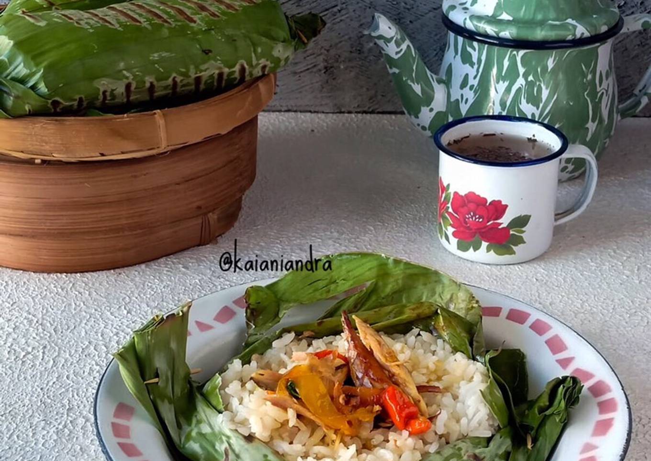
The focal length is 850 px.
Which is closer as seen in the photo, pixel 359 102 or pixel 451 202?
pixel 451 202

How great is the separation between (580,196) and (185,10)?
38 cm

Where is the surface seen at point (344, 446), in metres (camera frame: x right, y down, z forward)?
(0.01, 0.12, 0.46)

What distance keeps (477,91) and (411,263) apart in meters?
0.26

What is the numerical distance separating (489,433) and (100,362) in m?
0.28

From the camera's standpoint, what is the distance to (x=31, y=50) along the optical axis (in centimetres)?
65

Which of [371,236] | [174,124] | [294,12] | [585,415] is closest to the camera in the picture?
[585,415]

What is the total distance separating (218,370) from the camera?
0.55m

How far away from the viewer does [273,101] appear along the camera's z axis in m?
1.02

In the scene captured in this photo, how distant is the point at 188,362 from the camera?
21.4 inches

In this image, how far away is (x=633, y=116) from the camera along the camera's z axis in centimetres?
101

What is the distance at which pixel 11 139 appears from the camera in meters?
0.62

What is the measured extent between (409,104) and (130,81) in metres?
0.30

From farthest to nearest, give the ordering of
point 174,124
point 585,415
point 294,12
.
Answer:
point 294,12 → point 174,124 → point 585,415

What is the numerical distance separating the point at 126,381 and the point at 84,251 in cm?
23

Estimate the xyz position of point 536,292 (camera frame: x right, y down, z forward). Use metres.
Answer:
(0.17, 0.05, 0.68)

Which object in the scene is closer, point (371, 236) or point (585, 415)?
point (585, 415)

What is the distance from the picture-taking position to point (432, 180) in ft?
2.87

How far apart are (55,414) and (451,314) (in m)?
0.27

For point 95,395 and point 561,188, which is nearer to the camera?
point 95,395

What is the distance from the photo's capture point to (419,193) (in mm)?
845

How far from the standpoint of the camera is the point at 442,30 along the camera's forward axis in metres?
0.97

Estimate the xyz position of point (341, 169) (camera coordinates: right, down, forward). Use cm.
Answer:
(2, -6, 90)
